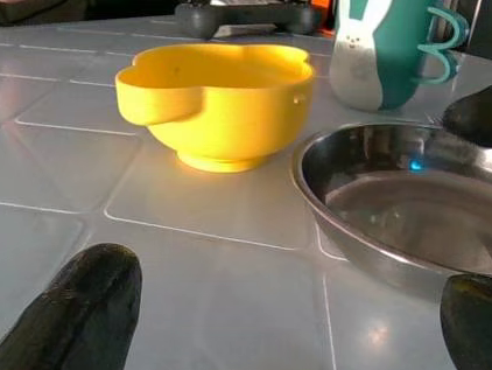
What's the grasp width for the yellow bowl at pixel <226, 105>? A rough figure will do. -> The yellow bowl at pixel <226, 105>: about 10 centimetres.
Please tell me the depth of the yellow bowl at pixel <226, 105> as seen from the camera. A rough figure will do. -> Estimated at 24 centimetres.
